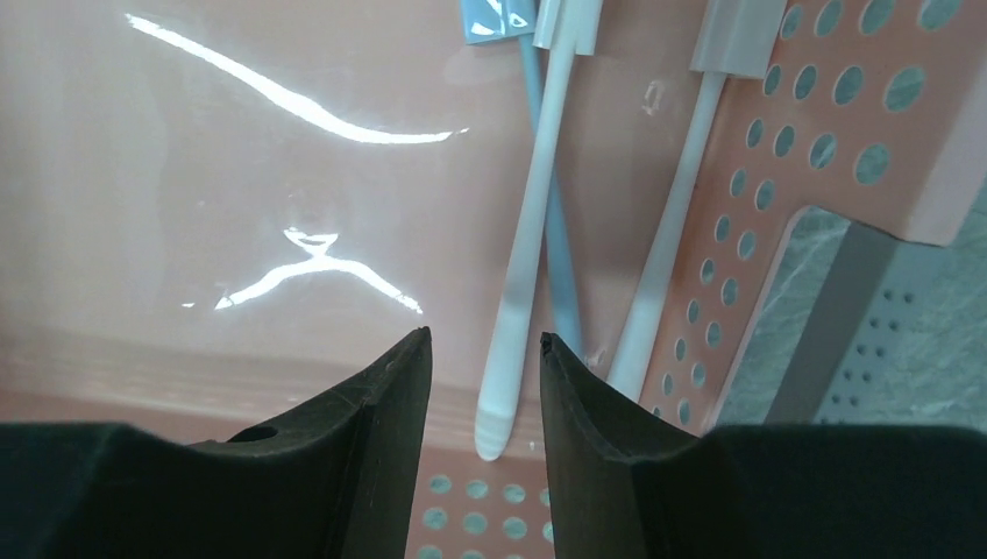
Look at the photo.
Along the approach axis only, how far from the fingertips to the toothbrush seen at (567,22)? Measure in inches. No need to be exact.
2 in
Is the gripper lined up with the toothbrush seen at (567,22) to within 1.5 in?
no
